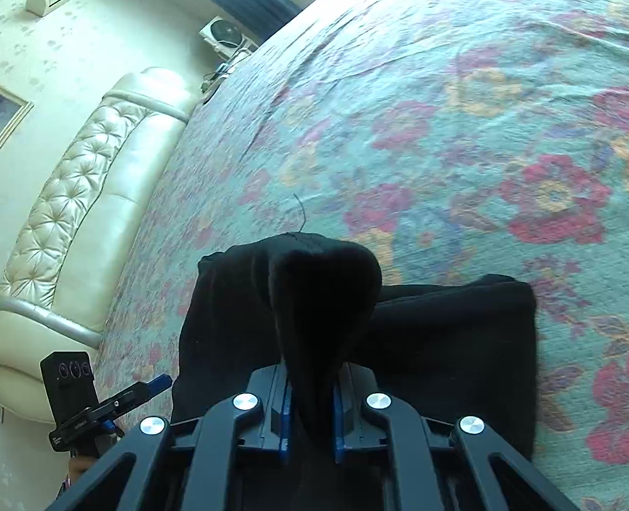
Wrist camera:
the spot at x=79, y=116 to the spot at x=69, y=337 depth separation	47.9 centimeters.
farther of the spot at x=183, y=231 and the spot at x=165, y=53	The spot at x=165, y=53.
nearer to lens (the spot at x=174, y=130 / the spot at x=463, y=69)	The spot at x=463, y=69.
